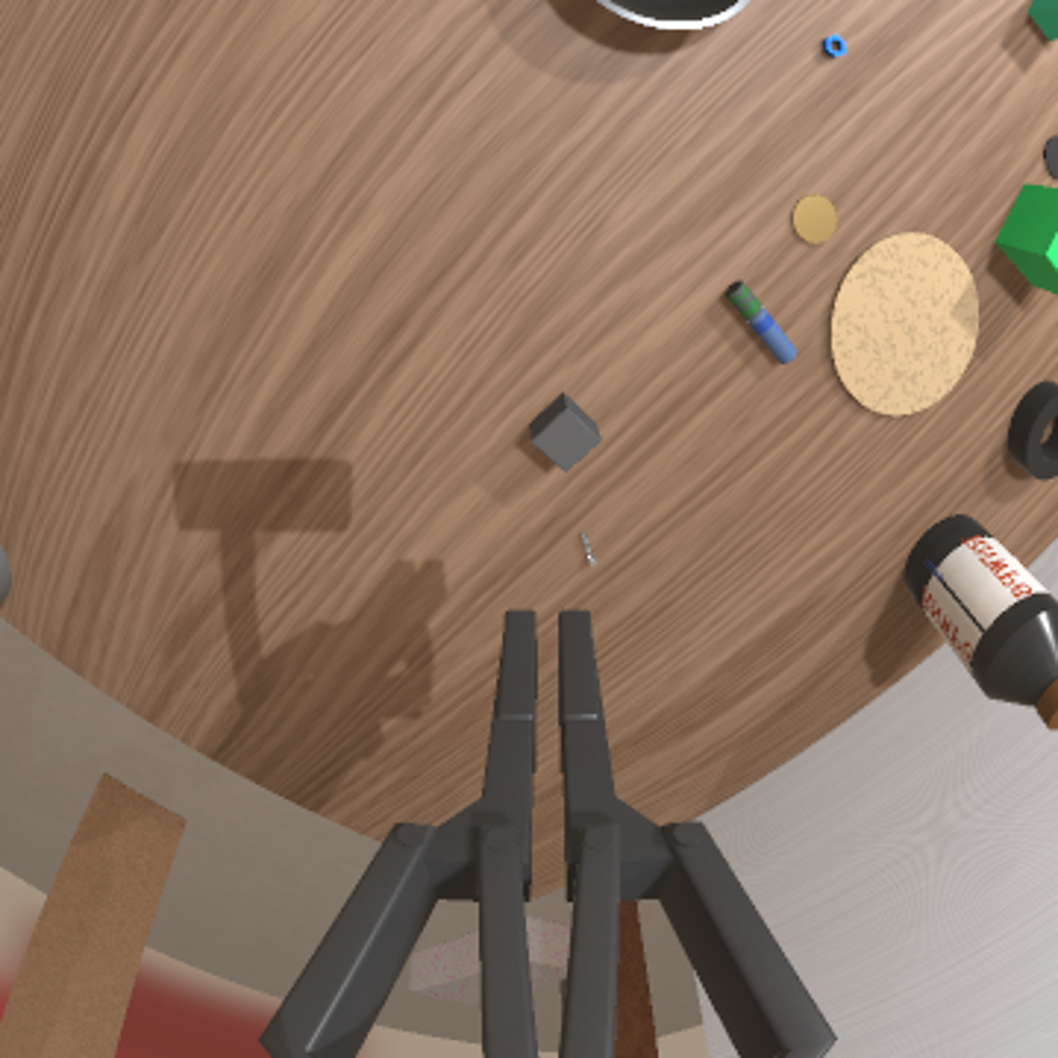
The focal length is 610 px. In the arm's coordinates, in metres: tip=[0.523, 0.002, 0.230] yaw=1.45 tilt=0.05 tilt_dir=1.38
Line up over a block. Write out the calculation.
Block: pixel (565, 433)
Spot straight below the gripper: (530, 421)
Offset right in the picture ≈ 0.015 m
Offset up in the picture ≈ 0.003 m
Picture right, in the arm's axes = (cos(yaw), sin(yaw)) = (cos(1.45), sin(1.45)) = (0.121, 0.993)
Picture up, in the arm's axes = (-sin(yaw), cos(yaw)) = (-0.993, 0.121)
Move = offset right * picture right + offset up * picture up = 0.015 * (0.121, 0.993) + 0.003 * (-0.993, 0.121) = (-0.001, 0.015) m
Target = tip + move = (0.523, 0.002) + (-0.001, 0.015) = (0.522, 0.017) m
Distance to move = sqrt((-0.001)^2 + 0.015^2) = 0.015 m
Lined up before the move (within 0.02 m)? 0.015 < 0.02, so yes
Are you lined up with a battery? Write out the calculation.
Battery: pixel (762, 321)
Spot straight below the gripper: (530, 421)
Offset right in the picture ≈ 0.104 m
Offset up in the picture ≈ 0.051 m
Picture right, in the arm's axes = (cos(yaw), sin(yaw)) = (cos(1.45), sin(1.45)) = (0.121, 0.993)
Picture up, in the arm's axes = (-sin(yaw), cos(yaw)) = (-0.993, 0.121)
Move = offset right * picture right + offset up * picture up = 0.104 * (0.121, 0.993) + 0.051 * (-0.993, 0.121) = (-0.038, 0.109) m
Target = tip + move = (0.523, 0.002) + (-0.038, 0.109) = (0.485, 0.111) m
Distance to move = sqrt((-0.038)^2 + 0.109^2) = 0.115 m
Lined up (within 0.02 m)? 0.115 >= 0.02, so no
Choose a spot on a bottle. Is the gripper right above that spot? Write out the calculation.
Bottle: pixel (997, 618)
Spot straight below the gripper: (530, 421)
Offset right in the picture ≈ 0.239 m
Offset up in the picture ≈ -0.074 m
Picture right, in the arm's axes = (cos(yaw), sin(yaw)) = (cos(1.45), sin(1.45)) = (0.121, 0.993)
Picture up, in the arm's axes = (-sin(yaw), cos(yaw)) = (-0.993, 0.121)
Move = offset right * picture right + offset up * picture up = 0.239 * (0.121, 0.993) + (-0.074) * (-0.993, 0.121) = (0.102, 0.228) m
Target = tip + move = (0.523, 0.002) + (0.102, 0.228) = (0.625, 0.230) m
Distance to move = sqrt(0.102^2 + 0.228^2) = 0.250 m
Lined up (within 0.02 m)? 0.250 >= 0.02, so no
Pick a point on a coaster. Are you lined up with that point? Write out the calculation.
Coaster: pixel (903, 324)
Spot straight below the gripper: (530, 421)
Offset right in the picture ≈ 0.185 m
Offset up in the picture ≈ 0.054 m
Picture right, in the arm's axes = (cos(yaw), sin(yaw)) = (cos(1.45), sin(1.45)) = (0.121, 0.993)
Picture up, in the arm's axes = (-sin(yaw), cos(yaw)) = (-0.993, 0.121)
Move = offset right * picture right + offset up * picture up = 0.185 * (0.121, 0.993) + 0.054 * (-0.993, 0.121) = (-0.031, 0.190) m
Target = tip + move = (0.523, 0.002) + (-0.031, 0.190) = (0.492, 0.192) m
Distance to move = sqrt((-0.031)^2 + 0.190^2) = 0.193 m
Lined up (within 0.02 m)? 0.193 >= 0.02, so no
